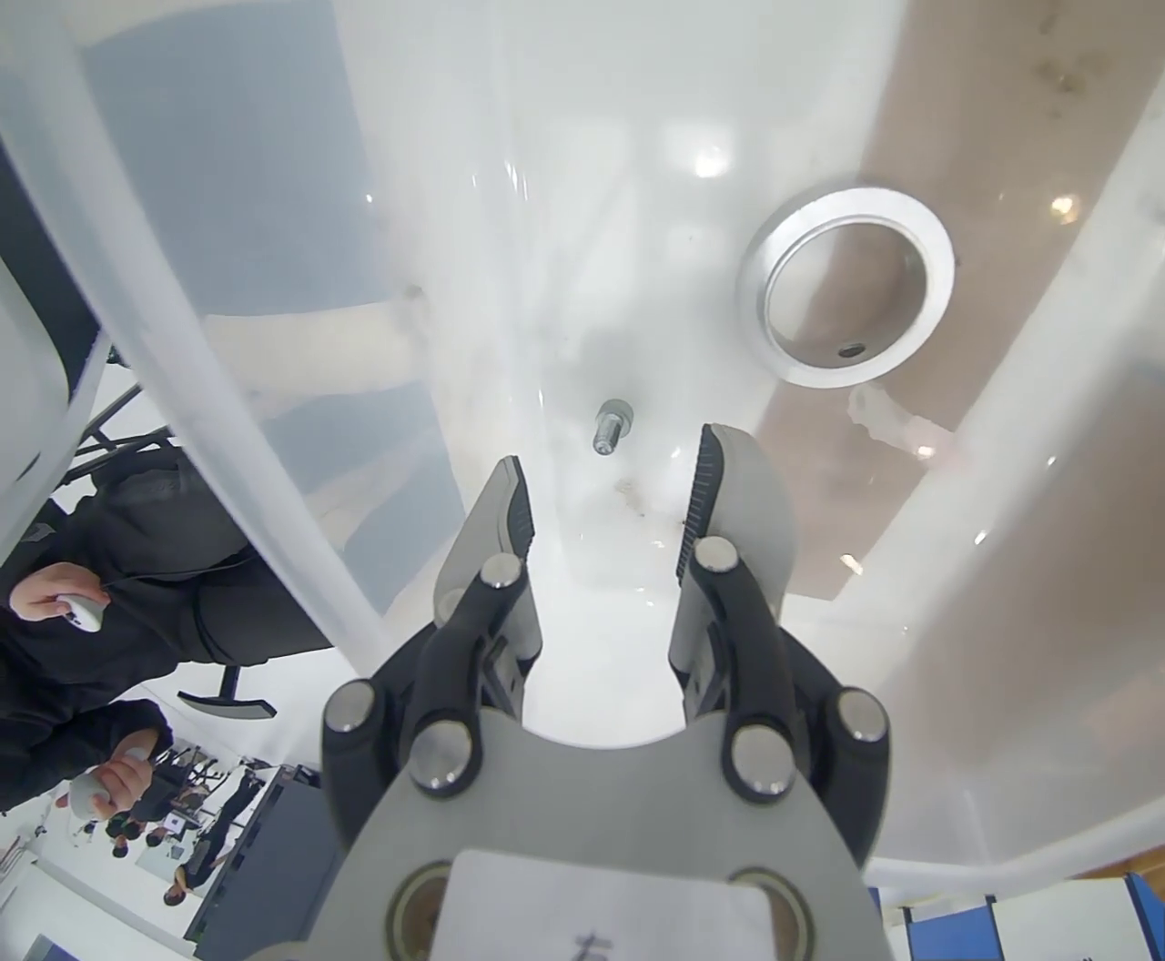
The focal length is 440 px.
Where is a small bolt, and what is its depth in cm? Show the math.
Pixel: (612, 425)
Endpoints: (604, 455), (620, 399)
Size in the image = √((620 - 604)² + (455 - 399)²) = 58 px
True size ≈ 2.1 cm
Distance from the camera = focal length · true size / size in the image = 440 · 2.1 / 58 = 15.9 cm
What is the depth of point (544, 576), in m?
0.223
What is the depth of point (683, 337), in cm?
13.5
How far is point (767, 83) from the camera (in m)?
0.095
